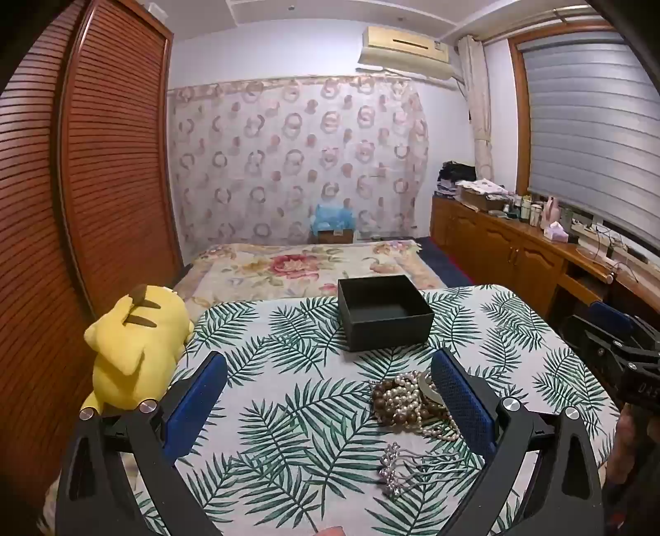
From where this photo was taken, how far away is the point at column 303, row 495? -> 18 centimeters
Find the depth of the point at column 375, row 238. -> 233 centimeters
From where this photo was taken, how far away is the point at column 325, row 360? -> 35 centimeters
In terms of distance to the camera, which is greater: the point at column 184, row 236 or the point at column 294, row 86? -> the point at column 184, row 236
Tell me the distance between the camera and the point at column 420, row 77. -> 170 centimeters
